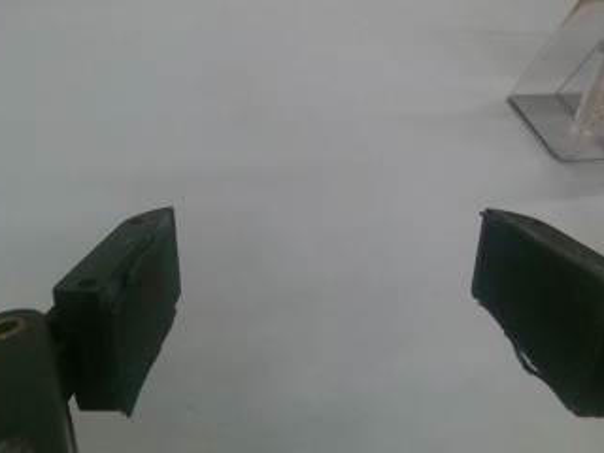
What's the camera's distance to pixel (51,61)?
Maybe 20.1 cm.

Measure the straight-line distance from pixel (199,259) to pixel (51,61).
Estimated: 13.8 cm.

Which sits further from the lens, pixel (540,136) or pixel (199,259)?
The farther one is pixel (540,136).

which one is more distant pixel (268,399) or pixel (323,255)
It's pixel (323,255).

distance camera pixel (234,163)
Looks like 18.7 cm.

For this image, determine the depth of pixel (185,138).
The depth is 18.9 cm.

